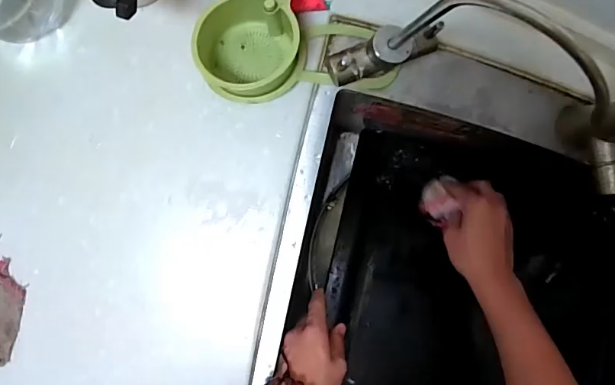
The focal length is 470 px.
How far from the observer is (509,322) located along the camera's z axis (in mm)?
421

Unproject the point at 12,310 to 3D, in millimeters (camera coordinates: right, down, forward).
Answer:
(-353, 124, 465)

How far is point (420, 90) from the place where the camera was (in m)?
0.486

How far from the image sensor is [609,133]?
1.326 ft

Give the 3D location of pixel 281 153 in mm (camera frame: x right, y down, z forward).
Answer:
(-26, -40, 476)

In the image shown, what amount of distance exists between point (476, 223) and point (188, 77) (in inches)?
13.71

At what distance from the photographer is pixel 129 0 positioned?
13.02 inches

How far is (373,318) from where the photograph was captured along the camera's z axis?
0.584 m

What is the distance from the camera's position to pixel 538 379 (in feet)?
1.200

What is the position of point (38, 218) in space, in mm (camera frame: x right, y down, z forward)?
(-312, 19, 481)

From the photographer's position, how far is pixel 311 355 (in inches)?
18.59

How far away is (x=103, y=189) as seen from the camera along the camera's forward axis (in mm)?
483

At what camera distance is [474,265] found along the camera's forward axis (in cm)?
47.2
